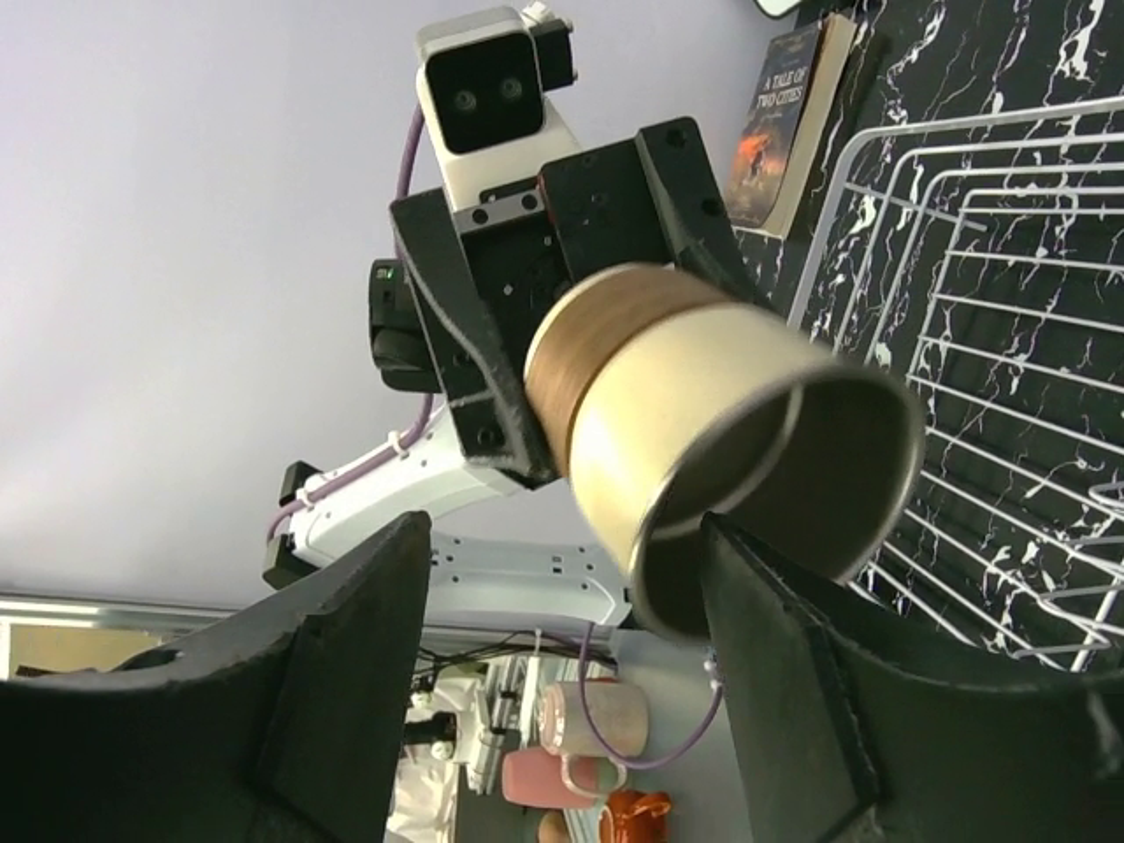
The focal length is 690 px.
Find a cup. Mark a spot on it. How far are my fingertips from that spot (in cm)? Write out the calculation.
Where the fingertips would meet: at (560, 518), depth ≈ 14.9 cm
Cup: at (540, 780), depth ≈ 84.2 cm
Forward = object depth − fingertip depth = 84.2 − 14.9 = 69.3 cm
Right of the fingertips ≈ -3.4 cm
Down from the fingertips ≈ 41.4 cm
Distance = √(forward² + right² + down²) = √(69.3² + (-3.4)² + 41.4²) = 80.8 cm
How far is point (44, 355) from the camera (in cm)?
73.8
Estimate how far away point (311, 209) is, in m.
0.76
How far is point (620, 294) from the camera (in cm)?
17.6
